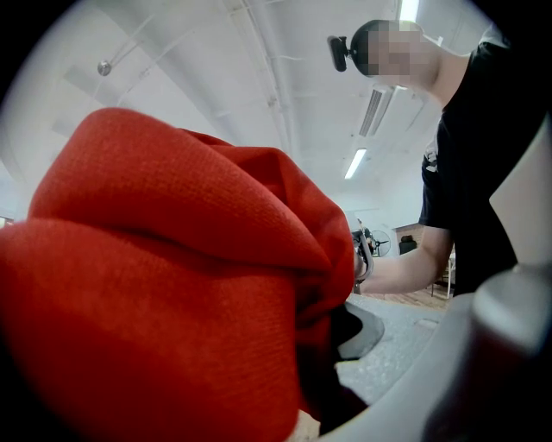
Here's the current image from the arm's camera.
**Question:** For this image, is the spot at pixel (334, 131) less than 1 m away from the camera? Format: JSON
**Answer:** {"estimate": false}

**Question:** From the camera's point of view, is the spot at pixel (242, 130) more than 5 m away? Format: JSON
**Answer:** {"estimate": false}

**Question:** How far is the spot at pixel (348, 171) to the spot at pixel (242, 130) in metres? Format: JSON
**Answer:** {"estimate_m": 2.78}

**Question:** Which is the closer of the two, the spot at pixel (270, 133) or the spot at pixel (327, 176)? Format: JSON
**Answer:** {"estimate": "spot at pixel (270, 133)"}

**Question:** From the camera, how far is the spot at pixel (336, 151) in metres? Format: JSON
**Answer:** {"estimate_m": 2.98}

